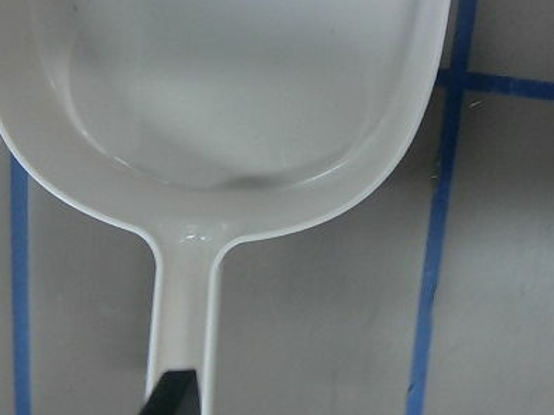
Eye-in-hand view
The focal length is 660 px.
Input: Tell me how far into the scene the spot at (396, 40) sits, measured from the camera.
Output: 13.6 inches.
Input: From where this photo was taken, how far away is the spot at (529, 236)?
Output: 14.4 inches.
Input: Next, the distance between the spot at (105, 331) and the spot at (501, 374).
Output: 9.3 inches.
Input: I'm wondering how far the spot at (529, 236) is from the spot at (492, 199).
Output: 1.2 inches.
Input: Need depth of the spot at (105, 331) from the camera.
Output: 15.9 inches.
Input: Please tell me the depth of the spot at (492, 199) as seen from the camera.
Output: 14.3 inches.
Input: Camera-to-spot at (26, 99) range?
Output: 14.3 inches.
